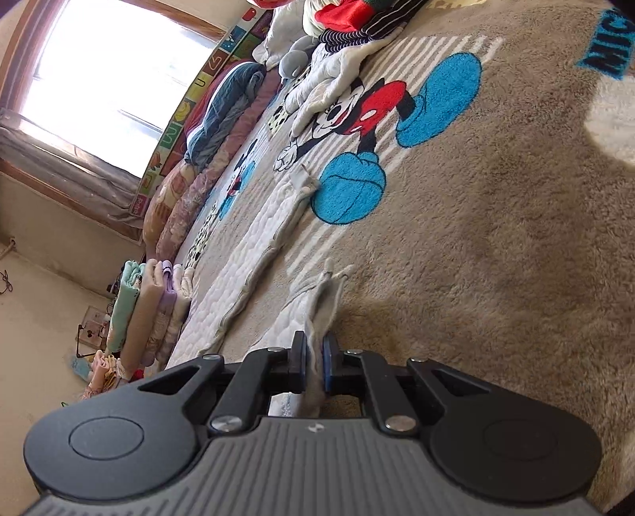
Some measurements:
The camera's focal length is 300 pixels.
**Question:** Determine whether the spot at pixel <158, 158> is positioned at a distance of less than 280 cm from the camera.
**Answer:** Yep

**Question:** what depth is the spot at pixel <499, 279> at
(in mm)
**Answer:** 112 mm

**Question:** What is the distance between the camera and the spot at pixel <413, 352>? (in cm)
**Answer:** 13.7 cm

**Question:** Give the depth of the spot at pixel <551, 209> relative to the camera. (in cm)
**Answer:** 9.7 cm

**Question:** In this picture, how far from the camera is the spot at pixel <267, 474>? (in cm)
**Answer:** 4.2 cm

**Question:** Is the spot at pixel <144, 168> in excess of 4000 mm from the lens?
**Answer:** Nope

